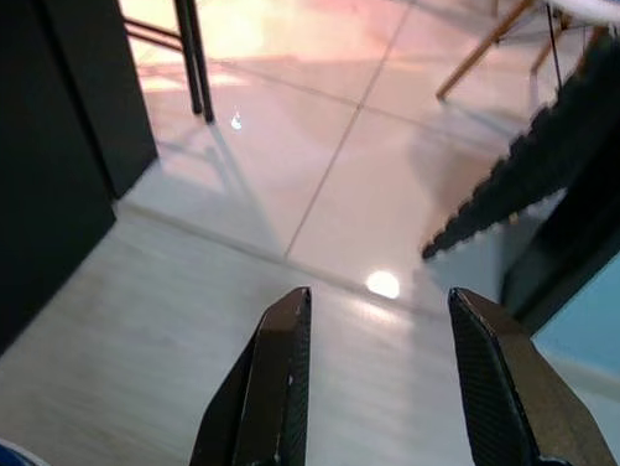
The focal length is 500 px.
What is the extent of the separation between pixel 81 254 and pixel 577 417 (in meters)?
0.963

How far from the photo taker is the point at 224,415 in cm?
7.5

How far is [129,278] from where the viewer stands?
906mm

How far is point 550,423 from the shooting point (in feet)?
0.225

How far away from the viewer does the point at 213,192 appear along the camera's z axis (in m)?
1.040

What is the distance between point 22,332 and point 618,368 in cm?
99.4

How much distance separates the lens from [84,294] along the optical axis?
35.25 inches

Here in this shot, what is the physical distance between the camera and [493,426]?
7.9 cm

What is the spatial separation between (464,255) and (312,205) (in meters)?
0.327

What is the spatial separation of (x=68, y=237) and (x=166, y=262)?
16.4 cm

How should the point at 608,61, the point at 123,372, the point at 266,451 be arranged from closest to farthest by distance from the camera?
the point at 266,451 < the point at 608,61 < the point at 123,372

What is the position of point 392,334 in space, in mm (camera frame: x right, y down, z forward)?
(146, 177, 873)

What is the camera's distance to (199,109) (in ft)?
3.731

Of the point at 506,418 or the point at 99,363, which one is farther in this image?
the point at 99,363

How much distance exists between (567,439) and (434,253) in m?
0.937

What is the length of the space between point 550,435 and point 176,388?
808 millimetres

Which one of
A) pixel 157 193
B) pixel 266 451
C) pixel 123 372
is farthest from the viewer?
pixel 157 193

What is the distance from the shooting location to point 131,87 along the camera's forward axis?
920 millimetres

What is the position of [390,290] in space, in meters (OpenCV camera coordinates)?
(0.151, 0.108, 0.936)

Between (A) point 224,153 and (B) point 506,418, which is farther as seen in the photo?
(A) point 224,153

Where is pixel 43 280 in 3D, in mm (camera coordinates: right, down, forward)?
(-440, 79, 861)

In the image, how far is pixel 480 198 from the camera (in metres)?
0.792

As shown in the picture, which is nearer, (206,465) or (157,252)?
(206,465)
